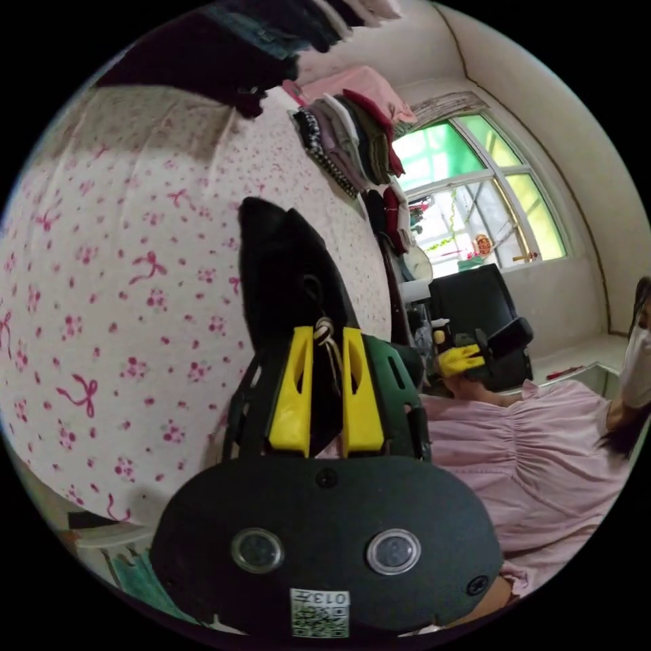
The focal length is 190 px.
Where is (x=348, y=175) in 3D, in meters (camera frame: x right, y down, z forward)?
(0.090, -0.665, 0.657)

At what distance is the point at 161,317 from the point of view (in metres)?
0.133

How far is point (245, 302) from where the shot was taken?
0.721 feet

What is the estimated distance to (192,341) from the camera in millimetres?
156

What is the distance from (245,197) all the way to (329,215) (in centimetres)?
33.4

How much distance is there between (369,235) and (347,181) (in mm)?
297

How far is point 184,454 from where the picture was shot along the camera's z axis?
12.0cm

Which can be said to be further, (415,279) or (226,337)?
(415,279)

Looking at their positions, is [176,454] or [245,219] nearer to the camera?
[176,454]

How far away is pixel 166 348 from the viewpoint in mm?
133

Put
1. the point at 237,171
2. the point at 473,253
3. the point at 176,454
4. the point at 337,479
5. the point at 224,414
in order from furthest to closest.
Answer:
the point at 473,253 > the point at 237,171 > the point at 224,414 > the point at 176,454 > the point at 337,479

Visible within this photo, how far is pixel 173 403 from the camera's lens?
0.418ft

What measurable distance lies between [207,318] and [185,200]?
151mm

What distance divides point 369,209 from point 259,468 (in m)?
1.308

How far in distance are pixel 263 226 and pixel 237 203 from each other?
63 millimetres

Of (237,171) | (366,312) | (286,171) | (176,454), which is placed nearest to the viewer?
(176,454)

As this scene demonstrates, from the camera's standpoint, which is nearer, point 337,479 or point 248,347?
point 337,479

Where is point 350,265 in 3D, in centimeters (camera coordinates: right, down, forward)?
(7.0, -20.0, 55.5)

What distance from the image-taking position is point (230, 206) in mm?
217

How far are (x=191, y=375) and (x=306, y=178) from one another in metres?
0.563

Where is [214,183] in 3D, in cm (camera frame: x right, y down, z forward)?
(-15.9, -20.9, 19.3)

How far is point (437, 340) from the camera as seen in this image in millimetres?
1302

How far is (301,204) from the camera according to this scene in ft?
1.259
